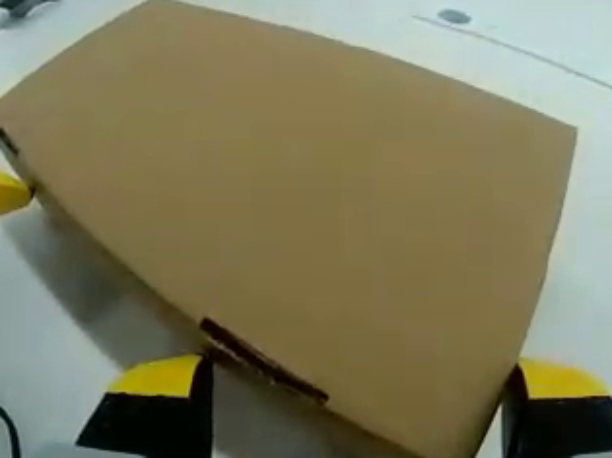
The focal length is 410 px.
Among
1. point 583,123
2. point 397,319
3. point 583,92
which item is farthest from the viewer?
point 583,92

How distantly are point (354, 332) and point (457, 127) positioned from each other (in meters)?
0.088

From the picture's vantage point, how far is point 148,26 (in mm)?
206

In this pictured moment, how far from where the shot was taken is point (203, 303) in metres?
0.107

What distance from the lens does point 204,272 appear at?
11.2 centimetres

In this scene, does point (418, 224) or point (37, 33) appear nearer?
point (418, 224)

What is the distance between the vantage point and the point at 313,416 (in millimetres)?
103

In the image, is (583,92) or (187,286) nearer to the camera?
(187,286)

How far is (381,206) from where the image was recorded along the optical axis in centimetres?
12.3

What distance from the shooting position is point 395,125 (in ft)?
0.474

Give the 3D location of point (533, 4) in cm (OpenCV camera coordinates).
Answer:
(32.1, -31.3, 45.2)

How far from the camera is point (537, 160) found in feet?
0.430

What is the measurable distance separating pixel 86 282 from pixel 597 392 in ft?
0.814

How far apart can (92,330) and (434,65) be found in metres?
0.348

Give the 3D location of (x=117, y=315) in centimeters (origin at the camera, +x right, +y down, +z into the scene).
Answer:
(-10.5, 5.0, 20.8)

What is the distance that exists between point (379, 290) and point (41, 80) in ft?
0.731

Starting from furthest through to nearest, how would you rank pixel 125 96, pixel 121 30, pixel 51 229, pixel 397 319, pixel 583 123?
pixel 583 123, pixel 51 229, pixel 121 30, pixel 125 96, pixel 397 319

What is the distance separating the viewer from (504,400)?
9.3 centimetres

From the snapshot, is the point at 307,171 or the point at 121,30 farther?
the point at 121,30

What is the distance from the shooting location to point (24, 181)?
182 mm

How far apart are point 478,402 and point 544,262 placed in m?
0.048

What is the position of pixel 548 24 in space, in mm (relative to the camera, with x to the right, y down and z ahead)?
(313, -260, 413)

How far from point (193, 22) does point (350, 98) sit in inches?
4.46
